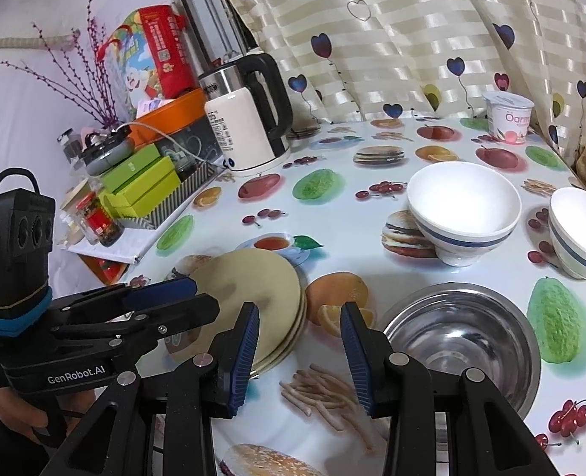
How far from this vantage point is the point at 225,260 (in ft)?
0.957

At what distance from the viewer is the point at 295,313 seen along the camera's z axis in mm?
210

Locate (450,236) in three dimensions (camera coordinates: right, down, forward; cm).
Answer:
(11.9, -0.2, 17.3)

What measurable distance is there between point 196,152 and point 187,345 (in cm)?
57.6

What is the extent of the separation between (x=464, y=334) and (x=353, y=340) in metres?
0.144

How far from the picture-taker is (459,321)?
16.9 cm

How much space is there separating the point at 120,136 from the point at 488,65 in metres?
0.871

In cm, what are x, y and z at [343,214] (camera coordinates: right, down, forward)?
(6.7, -3.1, 34.0)

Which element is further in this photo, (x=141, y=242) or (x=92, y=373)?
(x=141, y=242)

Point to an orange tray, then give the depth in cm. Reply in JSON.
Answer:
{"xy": [171, 114], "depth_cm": 55.1}

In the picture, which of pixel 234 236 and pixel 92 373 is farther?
pixel 234 236

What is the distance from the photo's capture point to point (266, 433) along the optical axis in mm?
164

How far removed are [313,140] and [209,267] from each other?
425 millimetres

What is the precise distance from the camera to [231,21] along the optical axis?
524 mm

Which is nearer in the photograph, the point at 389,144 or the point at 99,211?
the point at 389,144

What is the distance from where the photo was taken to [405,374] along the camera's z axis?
0.067 metres

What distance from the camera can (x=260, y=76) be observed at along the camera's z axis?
451mm

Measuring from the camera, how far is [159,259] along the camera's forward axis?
0.405m
